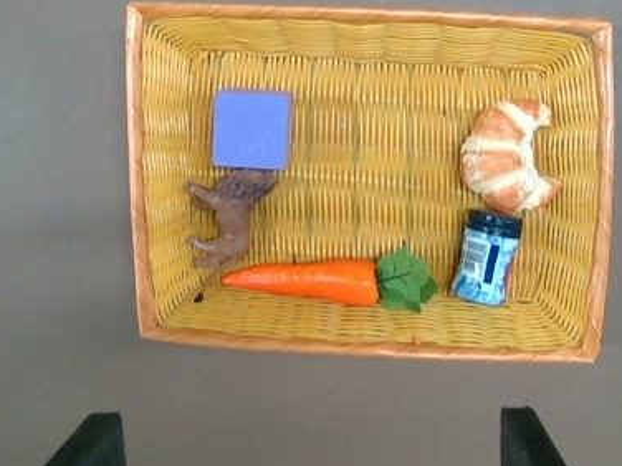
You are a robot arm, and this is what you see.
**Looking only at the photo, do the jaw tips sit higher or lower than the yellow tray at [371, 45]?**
In the photo, the jaw tips appear lower than the yellow tray at [371, 45].

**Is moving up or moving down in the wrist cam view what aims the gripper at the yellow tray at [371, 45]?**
I'd say up.

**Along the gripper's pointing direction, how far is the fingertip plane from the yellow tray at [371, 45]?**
The yellow tray at [371, 45]: 39.8 centimetres.

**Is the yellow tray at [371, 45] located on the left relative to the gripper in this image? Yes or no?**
No.

